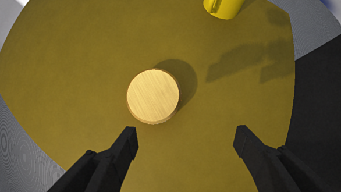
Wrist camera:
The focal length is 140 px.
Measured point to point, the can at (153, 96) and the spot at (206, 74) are 10.4 cm apart.
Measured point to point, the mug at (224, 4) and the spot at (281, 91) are 21.8 cm apart.
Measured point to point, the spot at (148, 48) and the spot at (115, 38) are 8.2 cm apart.
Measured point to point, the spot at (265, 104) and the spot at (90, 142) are 34.9 cm apart.
